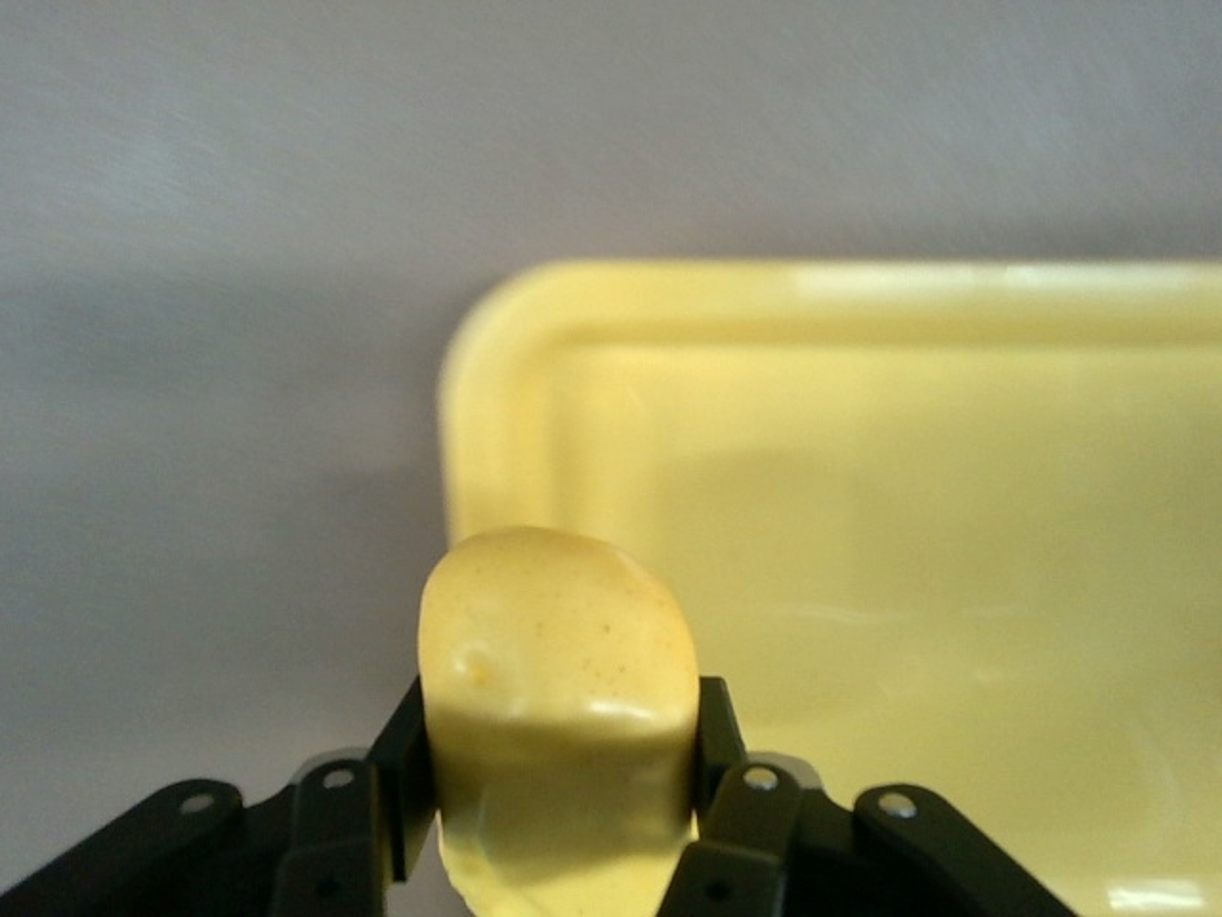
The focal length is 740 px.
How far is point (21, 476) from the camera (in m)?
0.22
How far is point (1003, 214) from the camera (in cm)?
19.7
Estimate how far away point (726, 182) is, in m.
0.19
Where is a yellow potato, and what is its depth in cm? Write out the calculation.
Pixel: (558, 654)
Edges: (426, 722), (694, 722)
Span in the image = 694 - 426 = 268 px
Physical span ≈ 4.7 cm
Distance from the camera = focal length · physical span / span in the image = 740 · 4.7 / 268 = 13.0 cm
